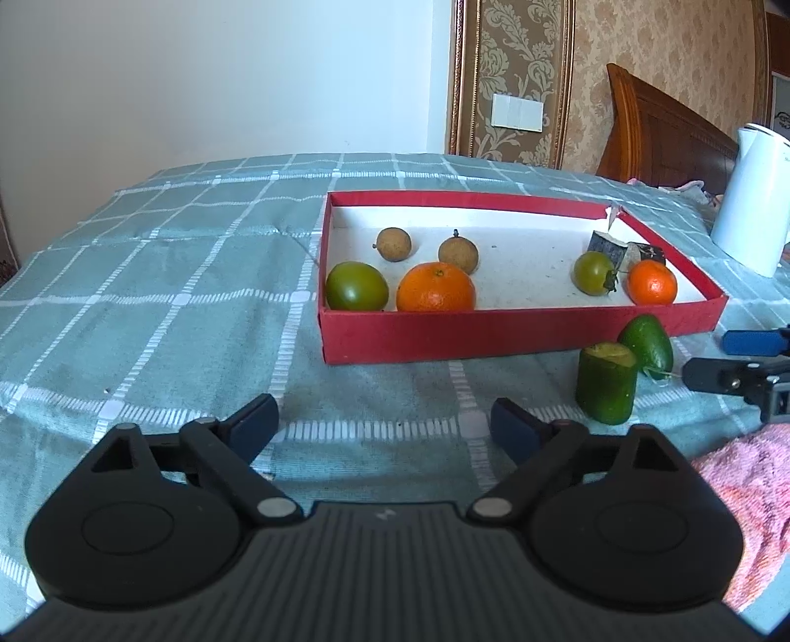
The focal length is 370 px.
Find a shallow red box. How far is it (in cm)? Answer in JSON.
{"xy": [528, 239], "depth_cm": 32.5}
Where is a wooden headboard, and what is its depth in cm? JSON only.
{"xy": [659, 143], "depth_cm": 97.9}
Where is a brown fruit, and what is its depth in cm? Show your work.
Position in the image: (456, 250)
Edges: (443, 241), (475, 267)
Size in the image = sqrt((475 - 443)^2 + (267 - 241)^2) = 41 px
Physical size: about 2.9 cm
Depth = focal length * physical size / size in the image = 370 * 2.9 / 41 = 26.2 cm
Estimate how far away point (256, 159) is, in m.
0.607
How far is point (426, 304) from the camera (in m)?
0.186
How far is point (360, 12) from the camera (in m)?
0.662
